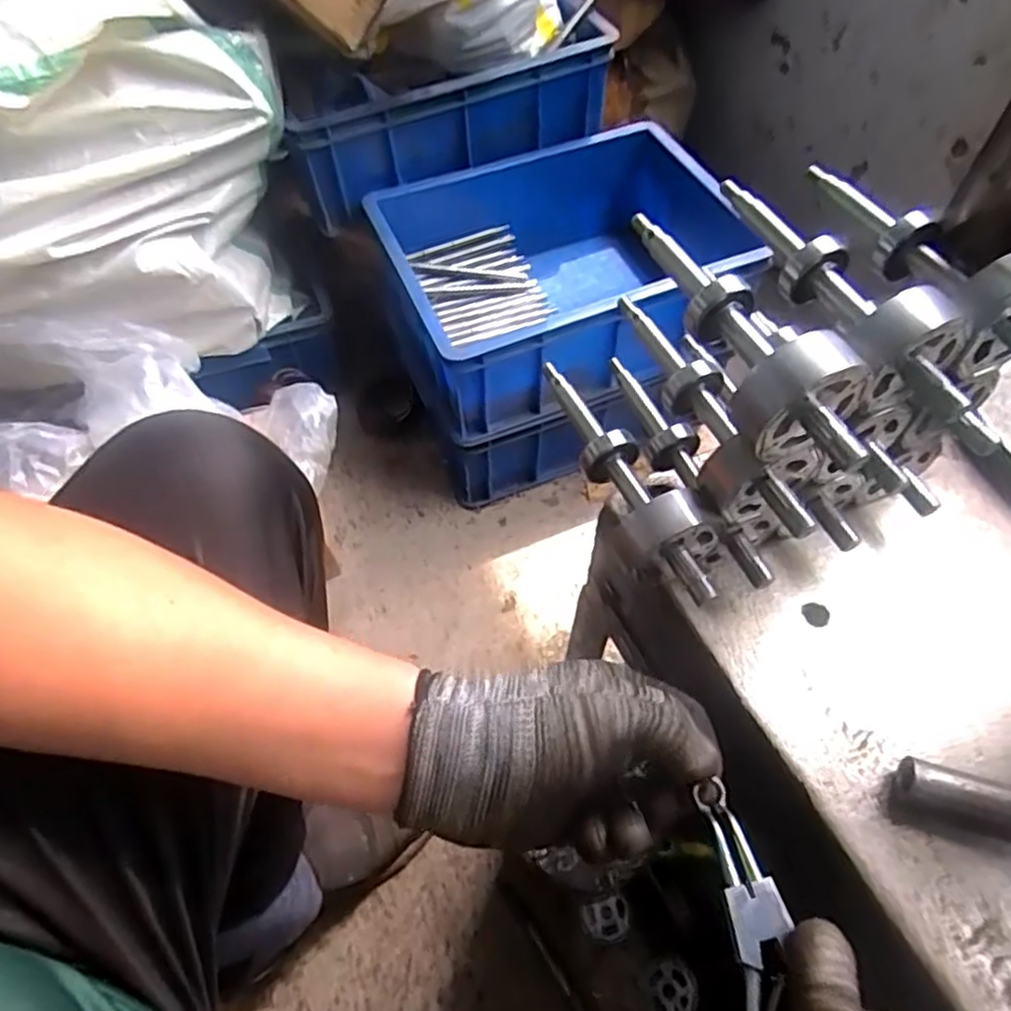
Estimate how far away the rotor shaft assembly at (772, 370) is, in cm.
30.7
